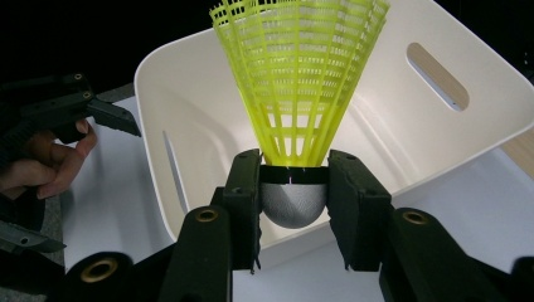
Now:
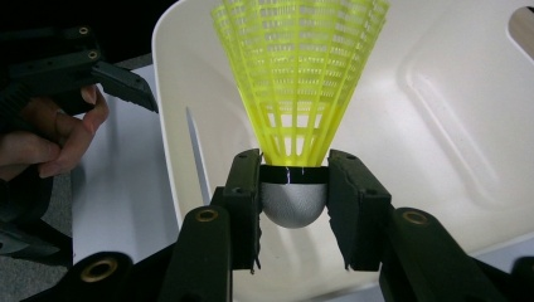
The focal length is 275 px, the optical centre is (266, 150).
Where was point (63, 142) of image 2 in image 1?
[58, 167]
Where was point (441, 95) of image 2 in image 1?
[373, 110]
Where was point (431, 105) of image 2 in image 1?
[367, 119]
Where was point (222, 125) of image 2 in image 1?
[195, 145]
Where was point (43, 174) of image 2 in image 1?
[41, 195]
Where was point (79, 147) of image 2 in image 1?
[73, 170]
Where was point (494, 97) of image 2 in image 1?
[407, 110]
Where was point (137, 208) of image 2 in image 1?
[123, 222]
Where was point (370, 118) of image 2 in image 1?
hidden
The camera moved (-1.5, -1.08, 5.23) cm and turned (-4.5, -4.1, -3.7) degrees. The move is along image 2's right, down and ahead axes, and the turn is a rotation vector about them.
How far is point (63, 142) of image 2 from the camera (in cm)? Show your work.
In image 1: (58, 167)
Lens distortion: small
Corrected for the turn = (58, 167) rotated by (4.5, 4.1, 3.7) degrees = (87, 133)
Parallax in x = 87 - 63 = 24 px
Pixels from centre = 87 - 266 = -179 px
Depth = (focal length × move right - pixels from centre × move ahead) / parallax = (275 × (-1.5) - (-179) × 5.23) / 24 = (-412.5 - (-936.17)) / 24 = 523.67 / 24 = 21.8 cm
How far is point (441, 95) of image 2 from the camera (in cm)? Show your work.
In image 1: (373, 110)
Lens distortion: small
Corrected for the turn = (373, 110) rotated by (4.5, 4.1, 3.7) degrees = (401, 94)
Parallax in x = 401 - 441 = -40 px
Pixels from centre = 401 - 266 = 135 px
Depth = (focal length × move right - pixels from centre × move ahead) / parallax = (275 × (-1.5) - 135 × 5.23) / (-40) = (-412.5 - 706.05) / (-40) = -1118.55 / (-40) = 28.0 cm
